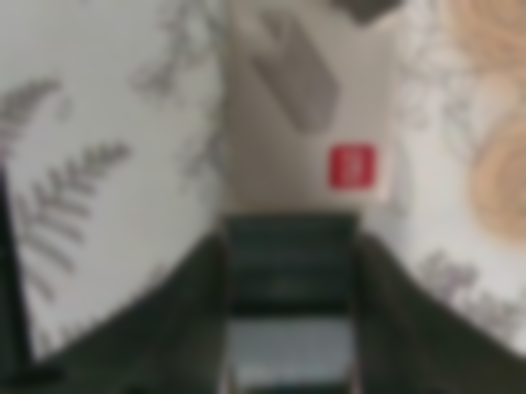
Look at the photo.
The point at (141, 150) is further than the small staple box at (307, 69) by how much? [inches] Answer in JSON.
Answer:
{"result_in": 1.0}
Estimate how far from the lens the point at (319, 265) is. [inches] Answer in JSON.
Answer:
{"result_in": 5.5}
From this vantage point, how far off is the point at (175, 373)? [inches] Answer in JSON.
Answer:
{"result_in": 3.1}
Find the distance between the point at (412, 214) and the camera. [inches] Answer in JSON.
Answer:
{"result_in": 5.8}
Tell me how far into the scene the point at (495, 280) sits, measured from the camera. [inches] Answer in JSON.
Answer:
{"result_in": 6.0}
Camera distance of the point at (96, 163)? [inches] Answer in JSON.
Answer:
{"result_in": 5.9}
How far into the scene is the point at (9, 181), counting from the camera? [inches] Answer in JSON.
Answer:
{"result_in": 6.1}
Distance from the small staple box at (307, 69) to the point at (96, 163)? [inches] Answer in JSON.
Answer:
{"result_in": 2.1}
